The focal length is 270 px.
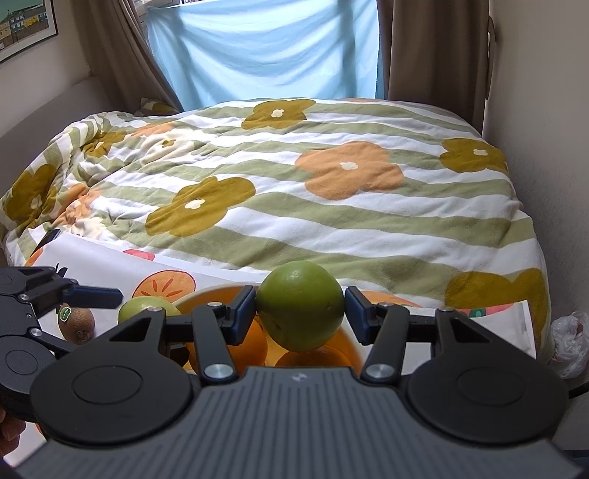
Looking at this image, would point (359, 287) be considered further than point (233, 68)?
No

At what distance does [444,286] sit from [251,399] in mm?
458

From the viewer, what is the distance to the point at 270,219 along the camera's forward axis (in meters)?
0.59

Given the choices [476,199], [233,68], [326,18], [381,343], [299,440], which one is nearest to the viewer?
[299,440]

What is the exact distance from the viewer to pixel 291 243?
54.5 cm

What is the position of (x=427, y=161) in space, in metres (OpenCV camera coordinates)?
(0.363, -0.181, 0.696)

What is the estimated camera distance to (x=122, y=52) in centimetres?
115.3

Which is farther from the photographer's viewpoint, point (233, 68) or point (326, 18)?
point (233, 68)

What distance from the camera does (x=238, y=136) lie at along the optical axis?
938 mm

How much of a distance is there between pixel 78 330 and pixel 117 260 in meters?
0.12

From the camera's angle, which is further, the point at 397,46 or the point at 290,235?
the point at 397,46

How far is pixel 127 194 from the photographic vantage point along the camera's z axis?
78.7 cm

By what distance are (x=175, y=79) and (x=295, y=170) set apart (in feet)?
4.12

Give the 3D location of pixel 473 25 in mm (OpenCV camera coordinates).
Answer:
(742, -846, 731)

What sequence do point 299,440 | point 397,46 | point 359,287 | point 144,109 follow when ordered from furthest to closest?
point 144,109 > point 397,46 > point 359,287 > point 299,440

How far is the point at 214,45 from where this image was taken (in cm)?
121.7

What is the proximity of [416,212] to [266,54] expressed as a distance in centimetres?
117.1

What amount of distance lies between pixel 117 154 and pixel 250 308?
3.873 feet

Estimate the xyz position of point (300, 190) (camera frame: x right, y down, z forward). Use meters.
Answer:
(0.006, -0.085, 0.651)

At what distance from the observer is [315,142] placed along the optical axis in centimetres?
82.0

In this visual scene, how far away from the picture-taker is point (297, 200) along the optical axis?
2.060ft

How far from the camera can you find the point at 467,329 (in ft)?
0.24

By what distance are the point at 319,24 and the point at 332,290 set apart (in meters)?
1.39
